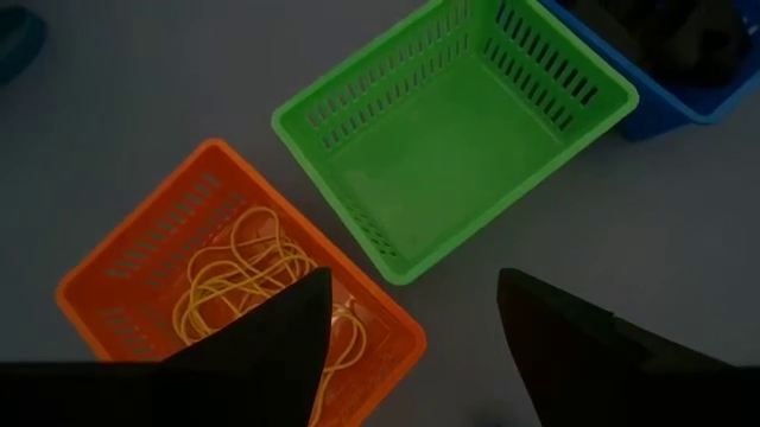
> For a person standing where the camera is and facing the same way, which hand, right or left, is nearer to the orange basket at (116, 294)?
left
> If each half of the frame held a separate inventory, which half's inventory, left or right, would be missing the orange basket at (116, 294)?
right
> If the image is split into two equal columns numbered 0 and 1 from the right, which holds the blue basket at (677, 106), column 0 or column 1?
column 0
